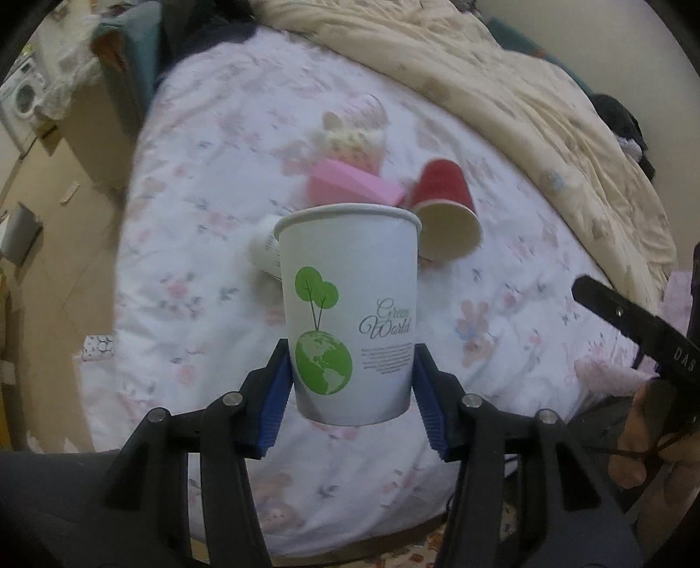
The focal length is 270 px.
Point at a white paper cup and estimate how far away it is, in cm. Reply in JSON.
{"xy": [348, 257], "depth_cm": 8.9}
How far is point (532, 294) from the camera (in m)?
0.32
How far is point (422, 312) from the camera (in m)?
0.28
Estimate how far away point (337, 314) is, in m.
0.09
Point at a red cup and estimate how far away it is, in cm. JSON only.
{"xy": [441, 200], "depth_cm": 24.1}
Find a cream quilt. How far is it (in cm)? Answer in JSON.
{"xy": [519, 101], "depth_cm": 45.3}
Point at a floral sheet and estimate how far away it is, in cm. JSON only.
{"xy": [227, 148], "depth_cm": 30.0}
